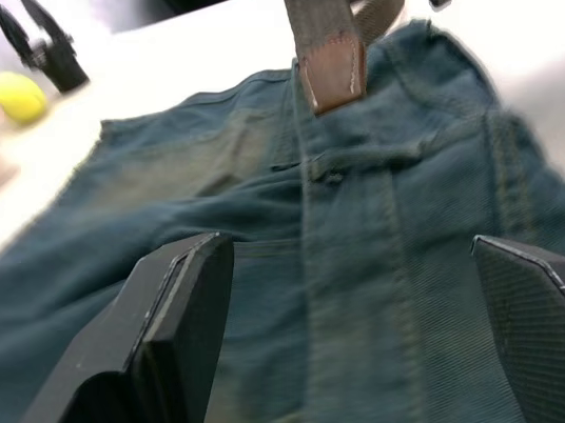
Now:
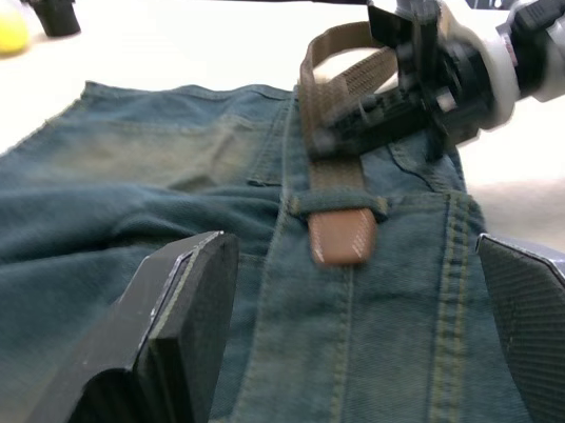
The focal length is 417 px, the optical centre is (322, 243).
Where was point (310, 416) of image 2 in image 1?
[387, 387]
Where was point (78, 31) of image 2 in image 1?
[86, 79]
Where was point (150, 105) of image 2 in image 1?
[163, 125]
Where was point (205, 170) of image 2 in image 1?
[227, 170]
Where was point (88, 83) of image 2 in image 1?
[103, 123]
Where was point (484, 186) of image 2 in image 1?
[523, 100]
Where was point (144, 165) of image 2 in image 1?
[169, 182]
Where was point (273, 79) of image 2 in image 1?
[274, 64]
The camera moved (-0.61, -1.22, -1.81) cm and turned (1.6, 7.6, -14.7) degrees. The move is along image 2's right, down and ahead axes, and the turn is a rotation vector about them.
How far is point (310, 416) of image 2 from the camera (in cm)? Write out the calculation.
Match in image 1: (387, 387)
Lens distortion: small
Corrected for the turn = (387, 387) rotated by (-1.6, -7.6, 14.7) degrees = (292, 404)
Disparity in x = 292 - 310 = -18 px
Pixels from centre = 292 - 322 = -30 px
Depth = (focal length * move right - pixels from centre * move ahead) / disparity = (417 * (-0.61) - (-30) * (-1.81)) / (-18) = (-254.37 - 54.3) / (-18) = -308.67 / (-18) = 17.1 cm
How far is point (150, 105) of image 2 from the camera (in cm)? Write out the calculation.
Match in image 1: (163, 125)
Lens distortion: small
Corrected for the turn = (163, 125) rotated by (-1.6, -7.6, 14.7) degrees = (135, 86)
Disparity in y = 86 - 105 = -19 px
Pixels from centre = 86 - 243 = -157 px
Depth = (focal length * move down - pixels from centre * move ahead) / disparity = (417 * (-1.22) - (-157) * (-1.81)) / (-19) = (-508.74 - 284.17) / (-19) = -792.91 / (-19) = 41.7 cm
